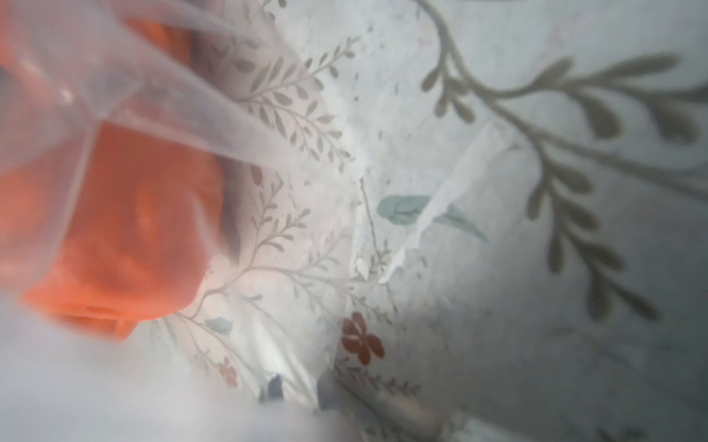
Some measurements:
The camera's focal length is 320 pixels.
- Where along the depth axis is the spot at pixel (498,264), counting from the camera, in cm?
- about 6.7cm
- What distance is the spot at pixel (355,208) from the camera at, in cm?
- about 8.6cm
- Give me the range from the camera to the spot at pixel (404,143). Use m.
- about 0.076m
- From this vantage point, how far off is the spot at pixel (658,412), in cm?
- about 5.7cm
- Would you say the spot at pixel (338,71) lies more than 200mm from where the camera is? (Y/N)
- N
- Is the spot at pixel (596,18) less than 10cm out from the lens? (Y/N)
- Y
